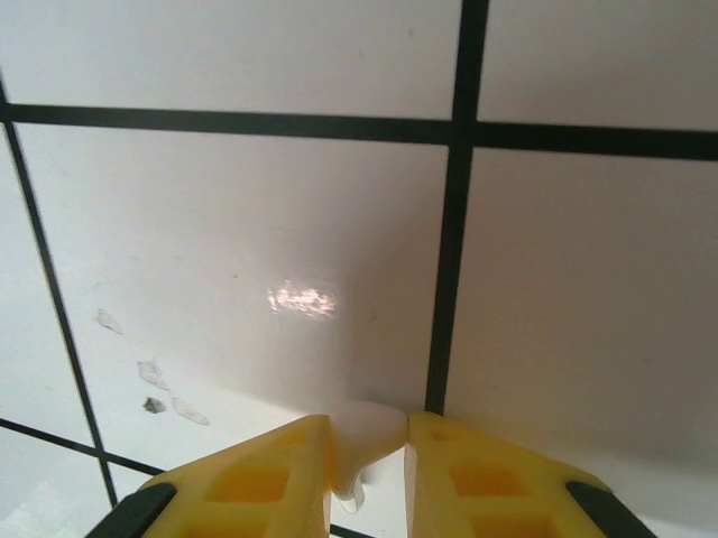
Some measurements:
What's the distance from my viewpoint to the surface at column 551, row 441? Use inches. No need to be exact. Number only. 3
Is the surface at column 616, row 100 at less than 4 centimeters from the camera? No
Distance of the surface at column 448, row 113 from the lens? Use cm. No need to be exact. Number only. 7
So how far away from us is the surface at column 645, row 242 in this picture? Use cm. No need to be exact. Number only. 7
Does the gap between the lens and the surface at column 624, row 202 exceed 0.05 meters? Yes
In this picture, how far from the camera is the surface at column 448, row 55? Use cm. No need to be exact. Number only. 7
